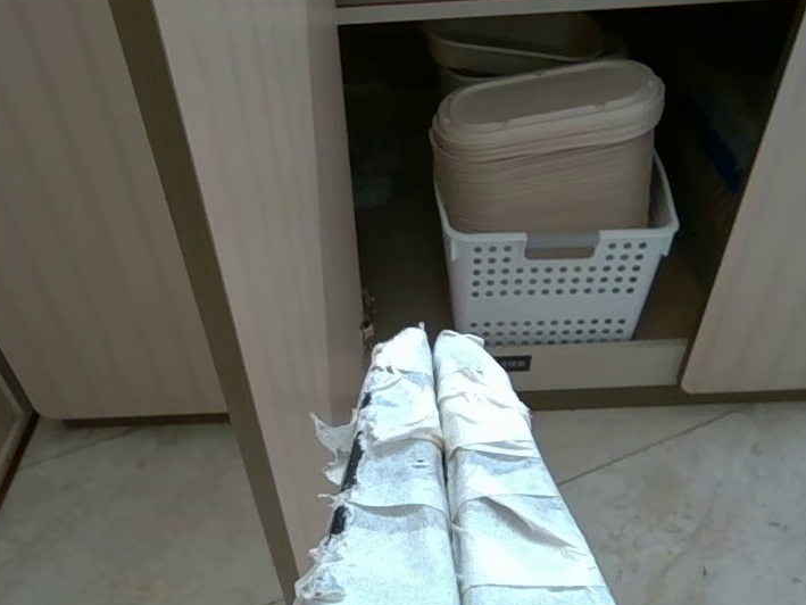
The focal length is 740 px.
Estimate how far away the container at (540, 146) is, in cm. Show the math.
Real span ≈ 22.5 cm
Edge pixels: (434, 150), (652, 143)
Span in the image = sqrt((652 - 434)^2 + (150 - 143)^2) = 218 px
Depth = focal length * real span / span in the image = 740 * 22.5 / 218 = 76.4 cm
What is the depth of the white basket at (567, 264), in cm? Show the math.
Real span ≈ 24.5 cm
Edge pixels: (451, 289), (670, 243)
Span in the image = sqrt((670 - 451)^2 + (289 - 243)^2) = 224 px
Depth = focal length * real span / span in the image = 740 * 24.5 / 224 = 80.9 cm
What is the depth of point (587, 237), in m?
0.798
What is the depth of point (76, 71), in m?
0.637
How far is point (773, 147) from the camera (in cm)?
68.7
